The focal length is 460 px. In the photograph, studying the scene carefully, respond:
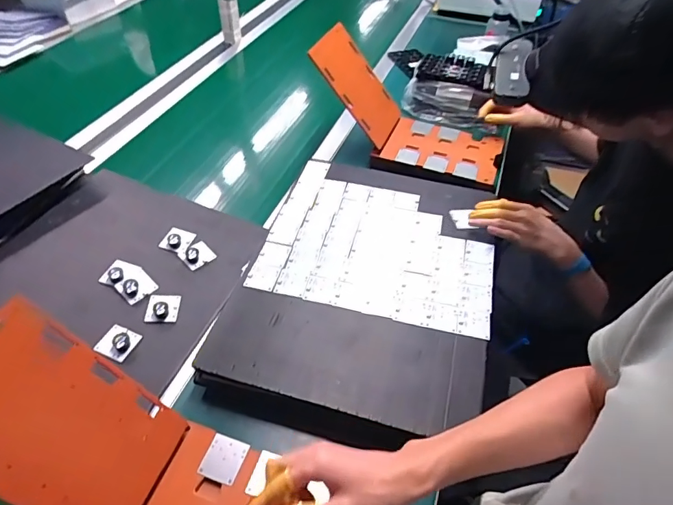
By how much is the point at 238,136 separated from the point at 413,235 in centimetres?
100.8

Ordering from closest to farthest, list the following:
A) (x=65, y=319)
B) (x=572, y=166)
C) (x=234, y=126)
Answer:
(x=65, y=319) → (x=572, y=166) → (x=234, y=126)

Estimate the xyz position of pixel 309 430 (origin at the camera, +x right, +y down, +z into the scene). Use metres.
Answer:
(-0.033, 0.218, 0.571)

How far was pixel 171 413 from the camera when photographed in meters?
0.531

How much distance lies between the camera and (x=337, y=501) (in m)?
0.394

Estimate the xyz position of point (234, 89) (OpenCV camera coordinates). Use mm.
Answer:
(-311, -497, 1412)

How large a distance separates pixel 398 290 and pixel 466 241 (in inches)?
6.01

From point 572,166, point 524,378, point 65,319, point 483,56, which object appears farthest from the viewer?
point 572,166

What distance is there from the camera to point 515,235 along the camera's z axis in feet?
2.368

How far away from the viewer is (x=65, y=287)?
0.664m

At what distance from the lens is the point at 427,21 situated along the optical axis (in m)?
1.390

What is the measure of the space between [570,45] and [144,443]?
0.666 m

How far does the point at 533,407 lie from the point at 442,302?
0.723 ft

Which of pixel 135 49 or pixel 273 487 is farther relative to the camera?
pixel 135 49

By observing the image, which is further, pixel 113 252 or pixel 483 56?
pixel 483 56

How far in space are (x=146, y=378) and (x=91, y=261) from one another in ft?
0.732

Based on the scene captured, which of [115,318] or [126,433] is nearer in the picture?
[126,433]

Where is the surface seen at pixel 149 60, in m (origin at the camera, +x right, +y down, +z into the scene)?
(-0.813, -0.833, 2.015)

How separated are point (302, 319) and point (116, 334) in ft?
0.851

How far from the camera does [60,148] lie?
85.3 centimetres

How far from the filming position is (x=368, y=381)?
57.4 cm

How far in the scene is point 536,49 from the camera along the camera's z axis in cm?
61.1

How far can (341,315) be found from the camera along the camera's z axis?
643mm
